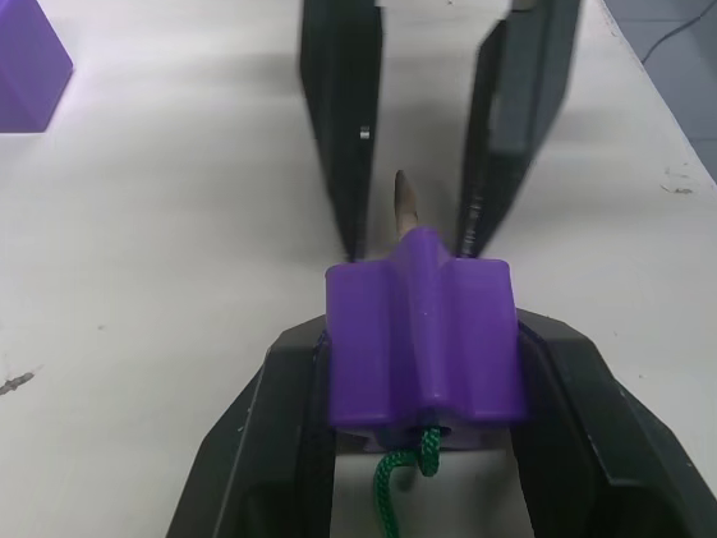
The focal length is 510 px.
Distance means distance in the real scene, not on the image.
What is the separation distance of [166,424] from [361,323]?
4.5 cm

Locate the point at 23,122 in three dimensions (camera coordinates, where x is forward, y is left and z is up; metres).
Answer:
(0.141, 0.092, 0.040)

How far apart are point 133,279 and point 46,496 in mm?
46

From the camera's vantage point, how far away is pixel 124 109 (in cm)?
14.8

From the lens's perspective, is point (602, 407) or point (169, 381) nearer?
point (602, 407)

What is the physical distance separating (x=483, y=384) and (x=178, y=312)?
0.07 metres

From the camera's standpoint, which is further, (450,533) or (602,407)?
(450,533)

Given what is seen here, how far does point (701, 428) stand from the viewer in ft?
0.30

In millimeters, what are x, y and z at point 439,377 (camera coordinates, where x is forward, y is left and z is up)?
(71, -12, -15)

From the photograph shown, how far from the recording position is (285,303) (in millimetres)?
110

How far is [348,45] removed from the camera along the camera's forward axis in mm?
98

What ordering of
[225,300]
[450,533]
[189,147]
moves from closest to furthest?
[450,533] → [225,300] → [189,147]

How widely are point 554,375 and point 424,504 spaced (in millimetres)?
35

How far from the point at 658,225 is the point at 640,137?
1.20 inches

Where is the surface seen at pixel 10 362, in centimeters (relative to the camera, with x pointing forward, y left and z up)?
(10.5, 7.2, -1.9)

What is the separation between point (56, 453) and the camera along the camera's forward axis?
0.310 ft

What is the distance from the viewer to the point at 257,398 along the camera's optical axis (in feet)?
0.23

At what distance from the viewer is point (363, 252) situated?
0.355ft

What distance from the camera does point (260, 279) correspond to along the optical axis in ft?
0.37

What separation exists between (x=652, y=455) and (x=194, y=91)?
145 mm

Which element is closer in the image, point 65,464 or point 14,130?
point 65,464

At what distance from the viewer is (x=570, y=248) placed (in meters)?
0.12

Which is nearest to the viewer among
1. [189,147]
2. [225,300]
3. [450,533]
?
[450,533]
